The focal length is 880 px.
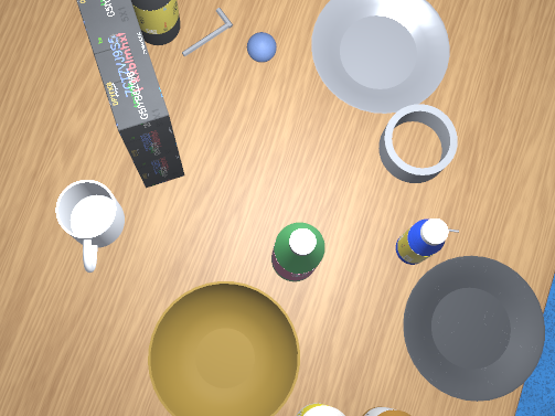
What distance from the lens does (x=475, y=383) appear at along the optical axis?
110.6 cm

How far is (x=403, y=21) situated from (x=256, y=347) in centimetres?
48.4

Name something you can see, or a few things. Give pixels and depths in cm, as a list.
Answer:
- plate (380, 48): 119.2 cm

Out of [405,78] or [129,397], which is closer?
[129,397]

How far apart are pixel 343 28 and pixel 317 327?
406 mm

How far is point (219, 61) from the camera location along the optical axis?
1183 millimetres

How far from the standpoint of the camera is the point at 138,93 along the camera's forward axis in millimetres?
884

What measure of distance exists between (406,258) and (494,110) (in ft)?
0.811

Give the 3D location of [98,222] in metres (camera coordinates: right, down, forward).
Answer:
(-0.229, 0.018, 1.130)

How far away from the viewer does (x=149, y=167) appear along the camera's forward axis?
3.444 ft

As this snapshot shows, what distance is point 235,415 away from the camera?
3.514ft

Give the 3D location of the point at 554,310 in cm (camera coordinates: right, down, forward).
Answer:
(61.6, 22.8, 194.5)

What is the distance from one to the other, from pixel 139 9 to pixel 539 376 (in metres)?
1.279

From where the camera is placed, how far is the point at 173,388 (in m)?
1.072

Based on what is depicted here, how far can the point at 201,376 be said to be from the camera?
3.609ft

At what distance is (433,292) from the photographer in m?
1.126
